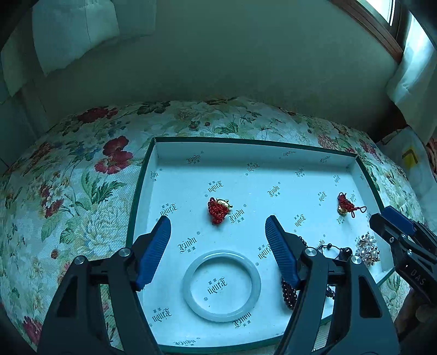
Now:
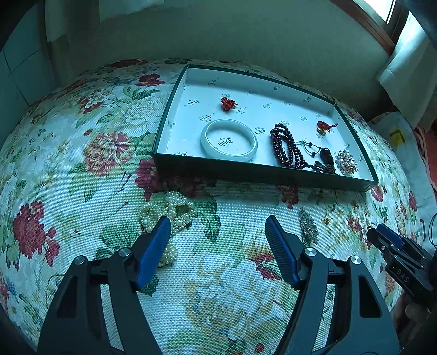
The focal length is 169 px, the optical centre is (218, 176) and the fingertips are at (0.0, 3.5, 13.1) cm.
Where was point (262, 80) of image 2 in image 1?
[266, 147]
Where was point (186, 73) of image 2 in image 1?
[156, 149]
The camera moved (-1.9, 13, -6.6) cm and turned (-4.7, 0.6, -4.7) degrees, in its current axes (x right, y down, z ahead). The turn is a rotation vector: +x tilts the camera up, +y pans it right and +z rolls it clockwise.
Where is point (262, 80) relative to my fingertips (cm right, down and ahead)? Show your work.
Same point in image 1: (266, 147)
Lens distortion: too large to triangulate
Depth by eye ~ 27.1 cm
Right of the camera ~ 8.3 cm
Down from the camera ~ -17.9 cm
From the fingertips = (right, down, depth) - fingertips = (8.3, -17.9, 27.1) - (0.0, 3.5, 13.1) = (8.3, -21.4, 14.0) cm
Between the fingers? no
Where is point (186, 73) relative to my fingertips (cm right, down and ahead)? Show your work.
Same point in image 1: (156, 149)
Lens distortion: too large to triangulate
Depth by eye ~ 25.4 cm
Right of the camera ~ -5.5 cm
Down from the camera ~ -18.3 cm
From the fingertips = (right, down, depth) - fingertips = (-5.5, -18.3, 25.4) - (0.0, 3.5, 13.1) = (-5.5, -21.8, 12.3) cm
Between the fingers? no
